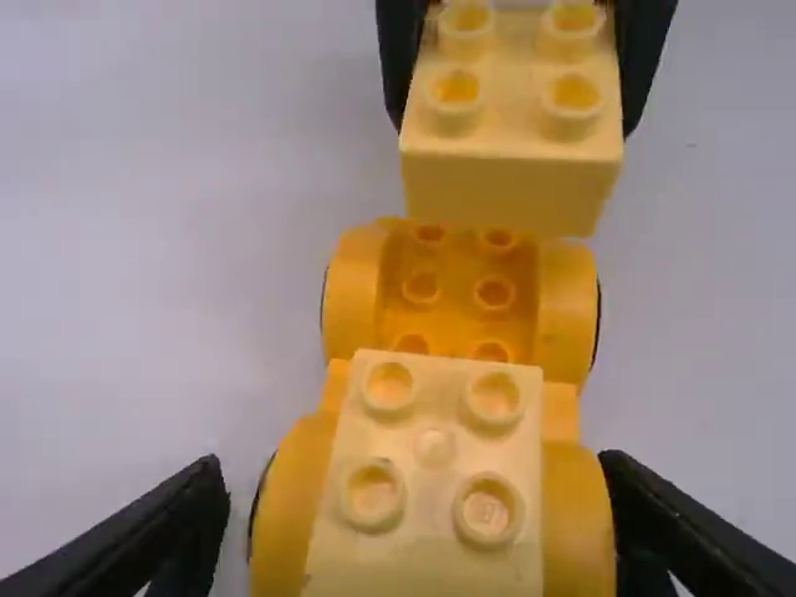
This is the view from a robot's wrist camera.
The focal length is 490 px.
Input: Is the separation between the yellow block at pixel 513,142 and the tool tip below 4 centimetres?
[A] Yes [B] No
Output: B
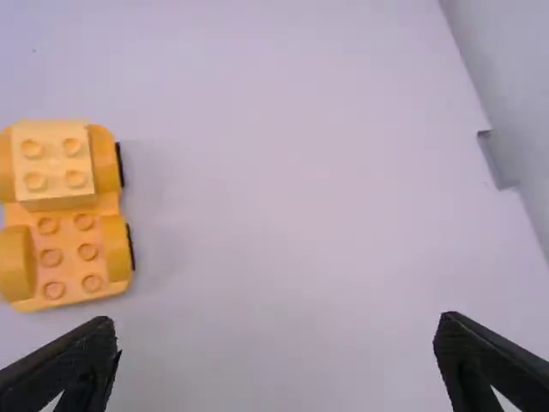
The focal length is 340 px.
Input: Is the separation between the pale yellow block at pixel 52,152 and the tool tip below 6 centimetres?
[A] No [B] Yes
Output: A
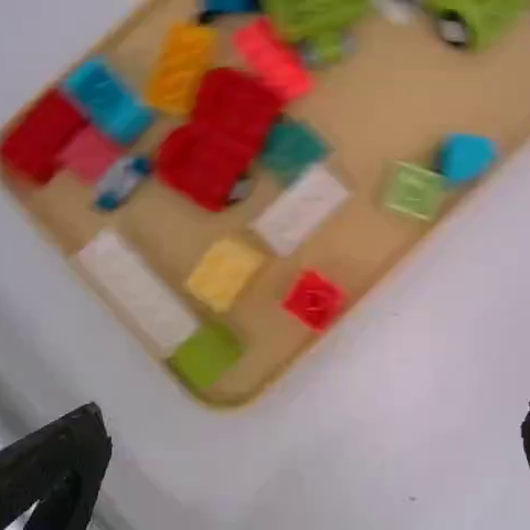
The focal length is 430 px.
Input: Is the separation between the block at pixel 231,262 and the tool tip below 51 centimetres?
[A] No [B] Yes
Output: B
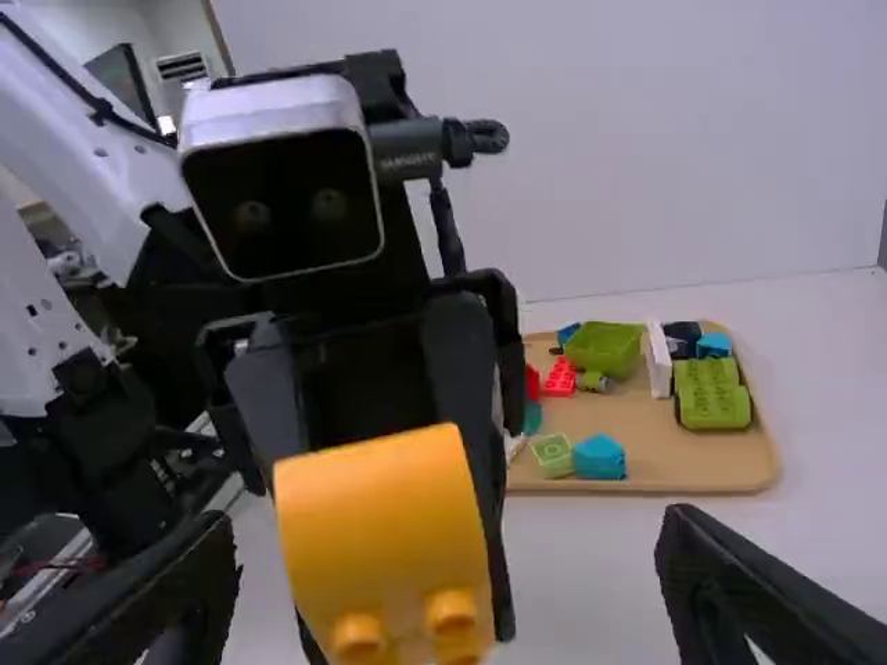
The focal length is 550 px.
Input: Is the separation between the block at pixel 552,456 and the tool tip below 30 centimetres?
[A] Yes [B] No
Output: B
